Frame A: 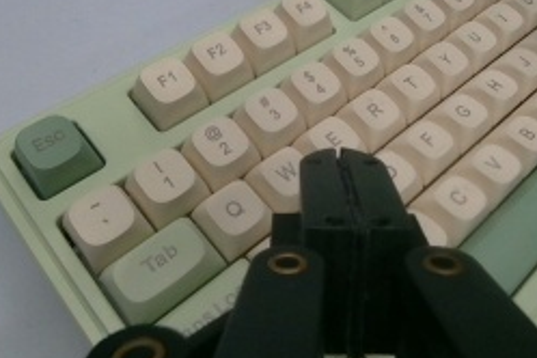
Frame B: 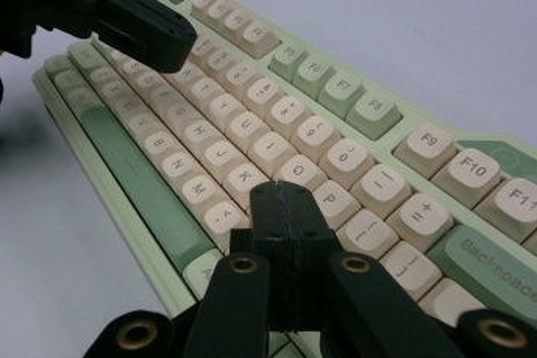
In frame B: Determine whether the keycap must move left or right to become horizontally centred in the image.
left

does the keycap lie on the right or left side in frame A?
left

